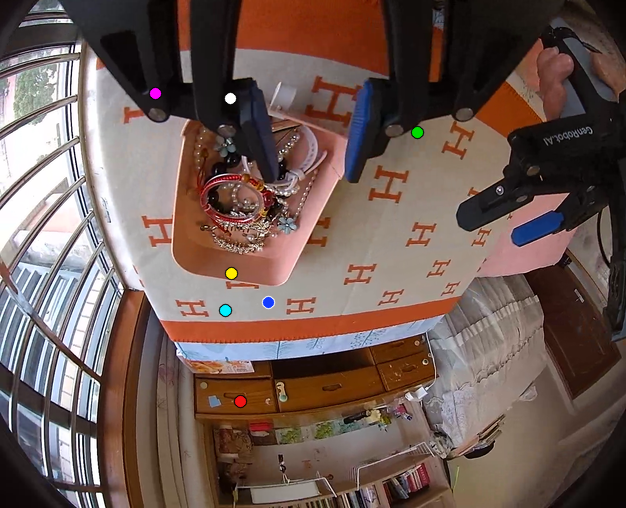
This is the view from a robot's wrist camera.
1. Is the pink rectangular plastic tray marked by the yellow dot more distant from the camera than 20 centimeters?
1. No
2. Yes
2
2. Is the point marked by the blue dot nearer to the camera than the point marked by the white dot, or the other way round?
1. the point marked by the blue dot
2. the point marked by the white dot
2
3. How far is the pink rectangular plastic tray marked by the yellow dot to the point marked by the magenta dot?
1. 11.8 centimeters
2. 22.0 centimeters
2
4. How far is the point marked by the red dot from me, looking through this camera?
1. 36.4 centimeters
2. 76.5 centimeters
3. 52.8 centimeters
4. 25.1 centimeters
2
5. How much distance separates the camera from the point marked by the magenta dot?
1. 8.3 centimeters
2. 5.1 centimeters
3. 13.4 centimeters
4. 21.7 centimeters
2
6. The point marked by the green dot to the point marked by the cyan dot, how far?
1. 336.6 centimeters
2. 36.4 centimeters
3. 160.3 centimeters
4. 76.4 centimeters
2
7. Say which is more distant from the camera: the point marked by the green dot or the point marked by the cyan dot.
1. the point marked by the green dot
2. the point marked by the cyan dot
2
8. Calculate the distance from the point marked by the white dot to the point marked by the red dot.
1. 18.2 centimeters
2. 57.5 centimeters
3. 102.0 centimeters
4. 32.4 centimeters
3
